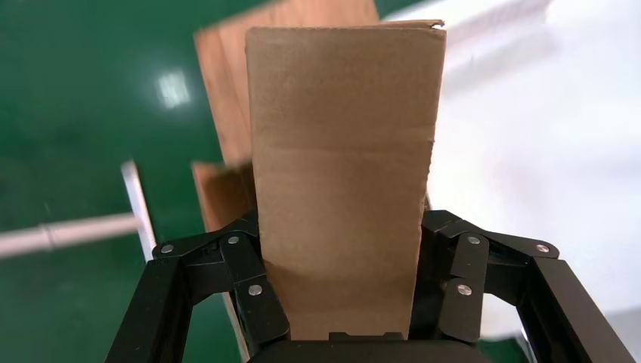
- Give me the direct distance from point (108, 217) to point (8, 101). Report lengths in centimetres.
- About 32.7 cm, straight-line.
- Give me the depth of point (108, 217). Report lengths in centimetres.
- Roughly 70.7 cm.
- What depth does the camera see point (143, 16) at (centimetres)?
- I'd say 62.3 cm.
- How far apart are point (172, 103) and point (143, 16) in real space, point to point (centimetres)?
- It's about 17.1 cm.
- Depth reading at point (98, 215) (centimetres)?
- Roughly 71.0 cm.
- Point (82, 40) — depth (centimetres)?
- Looks like 65.3 cm.
